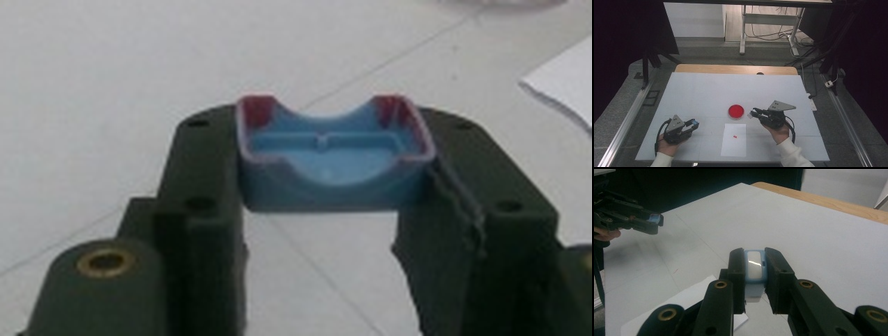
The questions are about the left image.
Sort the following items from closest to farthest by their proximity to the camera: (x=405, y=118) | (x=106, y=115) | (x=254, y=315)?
(x=405, y=118), (x=254, y=315), (x=106, y=115)

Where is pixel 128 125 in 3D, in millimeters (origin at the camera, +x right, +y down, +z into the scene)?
(-51, -13, 203)

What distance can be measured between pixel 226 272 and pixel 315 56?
161mm

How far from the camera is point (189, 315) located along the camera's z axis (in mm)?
74

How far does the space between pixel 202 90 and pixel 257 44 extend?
0.03 meters

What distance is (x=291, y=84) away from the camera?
0.22 meters

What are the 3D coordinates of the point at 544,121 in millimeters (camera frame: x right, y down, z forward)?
(77, -14, 212)

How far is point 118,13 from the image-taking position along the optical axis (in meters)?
0.24

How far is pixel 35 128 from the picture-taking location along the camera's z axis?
0.658ft

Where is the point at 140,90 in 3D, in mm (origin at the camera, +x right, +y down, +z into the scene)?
(-49, -24, 213)

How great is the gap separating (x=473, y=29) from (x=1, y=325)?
0.587 feet

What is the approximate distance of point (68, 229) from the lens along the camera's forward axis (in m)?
0.18

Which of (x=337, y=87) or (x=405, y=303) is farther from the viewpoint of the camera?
(x=337, y=87)

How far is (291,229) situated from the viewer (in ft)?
0.59

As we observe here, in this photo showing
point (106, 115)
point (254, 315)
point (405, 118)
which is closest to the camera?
point (405, 118)

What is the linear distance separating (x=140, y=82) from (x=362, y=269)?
96 mm

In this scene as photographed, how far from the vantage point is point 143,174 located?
191 mm

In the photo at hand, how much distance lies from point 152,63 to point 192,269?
0.16 meters

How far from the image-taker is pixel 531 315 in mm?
64

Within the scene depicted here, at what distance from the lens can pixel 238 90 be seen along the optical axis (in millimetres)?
214

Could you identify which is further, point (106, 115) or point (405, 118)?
point (106, 115)
